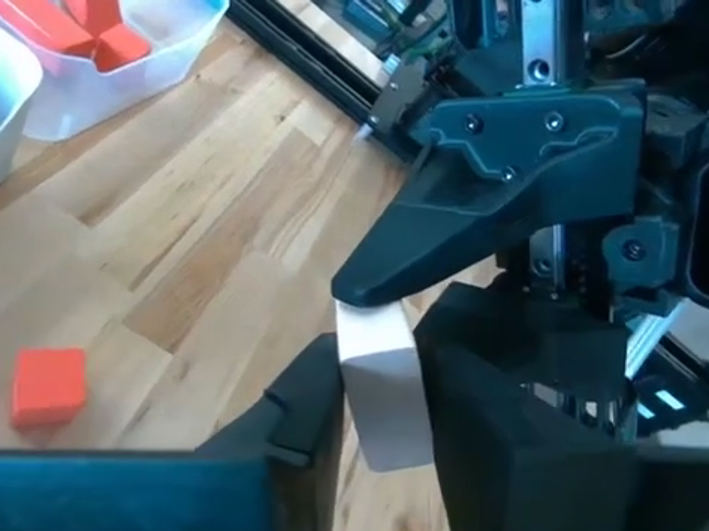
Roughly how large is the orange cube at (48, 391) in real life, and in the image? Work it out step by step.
Physical size ≈ 3.9 cm
Endpoints: (48, 349), (48, 425)
Apparent size = 425 − 349 = 76 px
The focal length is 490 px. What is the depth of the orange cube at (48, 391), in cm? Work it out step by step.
Distance from the camera = focal length × physical size / apparent size = 490 × 3.9 / 76 = 25.1 cm
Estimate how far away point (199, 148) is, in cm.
41.8
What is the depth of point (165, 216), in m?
0.36
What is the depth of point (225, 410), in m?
0.31
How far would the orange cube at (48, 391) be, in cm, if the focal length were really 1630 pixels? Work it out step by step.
Distance from the camera = focal length × physical size / apparent size = 1630 × 3.9 / 76 = 83.6 cm
